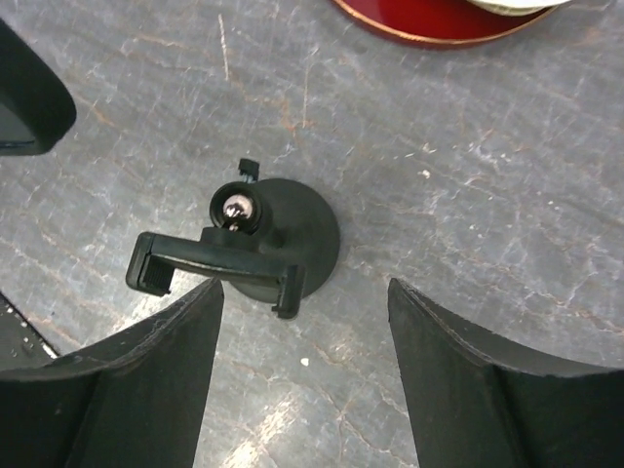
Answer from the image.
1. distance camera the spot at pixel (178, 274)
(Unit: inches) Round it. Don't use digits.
Fourteen inches.
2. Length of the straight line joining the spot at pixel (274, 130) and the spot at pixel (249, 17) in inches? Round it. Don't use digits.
Five inches.
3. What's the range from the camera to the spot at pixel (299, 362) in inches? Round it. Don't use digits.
Thirteen inches.
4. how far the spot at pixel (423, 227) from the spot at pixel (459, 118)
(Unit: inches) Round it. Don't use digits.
Four inches.
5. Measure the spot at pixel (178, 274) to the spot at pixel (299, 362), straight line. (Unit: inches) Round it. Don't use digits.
Five inches.
